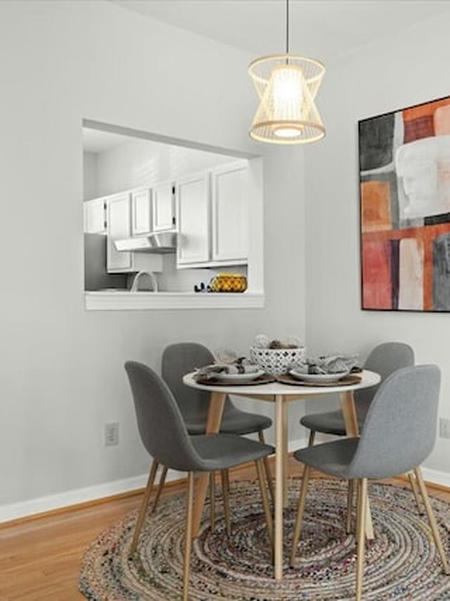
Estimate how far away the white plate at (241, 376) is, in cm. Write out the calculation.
Endpoints: (218, 376), (263, 375)
True size ≈ 17.6 cm
Apparent size = √((263 − 218)² + (376 − 375)²) = 45 px
Focal length ≈ 610 px
Depth = focal length × true size ÷ apparent size = 610 × 17.6 ÷ 45 = 238.6 cm
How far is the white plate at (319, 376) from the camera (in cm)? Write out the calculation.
Endpoints: (288, 373), (346, 376)
True size ≈ 22.6 cm
Apparent size = √((346 − 288)² + (376 − 373)²) = 58 px
Depth = focal length × true size ÷ apparent size = 610 × 22.6 ÷ 58 = 237.7 cm
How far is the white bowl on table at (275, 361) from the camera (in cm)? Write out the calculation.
Endpoints: (251, 359), (306, 357)
True size ≈ 22.7 cm
Apparent size = √((306 − 251)² + (359 − 357)²) = 55 px
Depth = focal length × true size ÷ apparent size = 610 × 22.7 ÷ 55 = 251.8 cm
